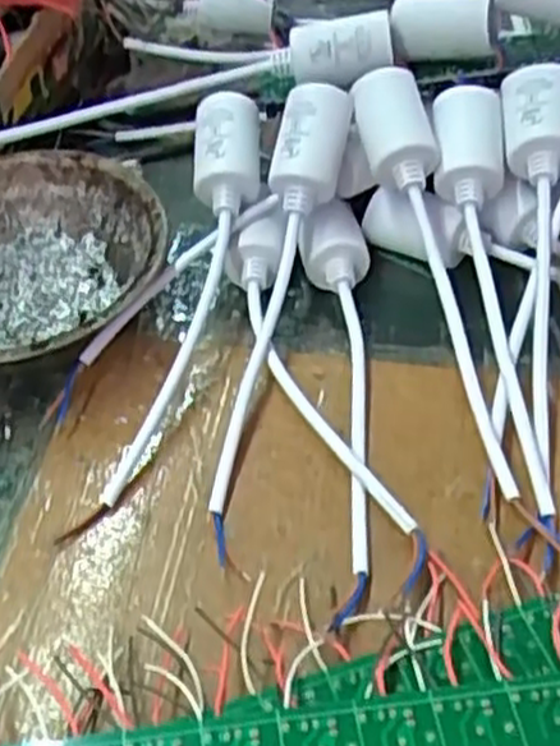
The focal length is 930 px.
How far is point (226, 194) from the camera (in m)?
0.36
